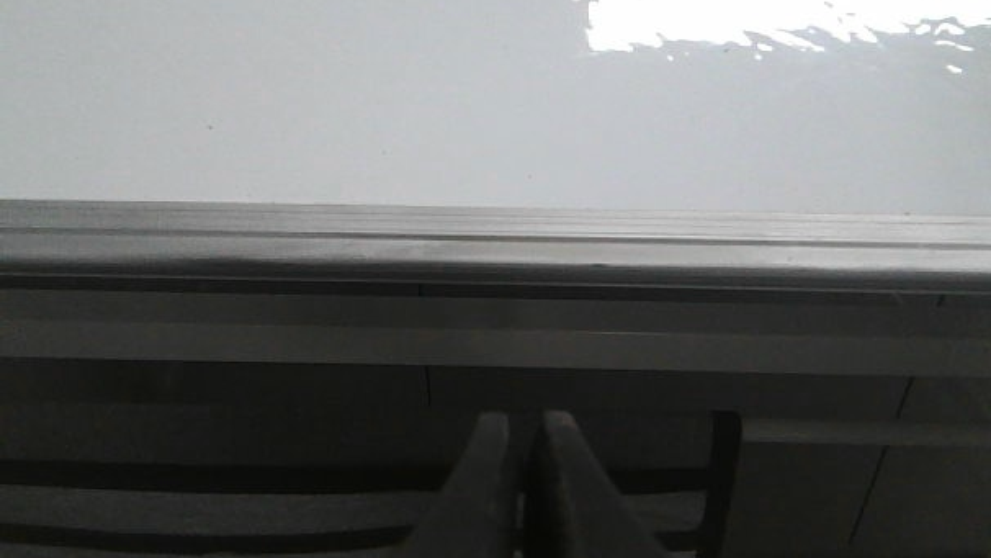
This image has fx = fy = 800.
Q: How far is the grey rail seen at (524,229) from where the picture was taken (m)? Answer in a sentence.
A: The grey rail seen at (524,229) sits about 0.237 metres away.
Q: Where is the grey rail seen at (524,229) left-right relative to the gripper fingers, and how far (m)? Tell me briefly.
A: From here, 0.002 metres right.
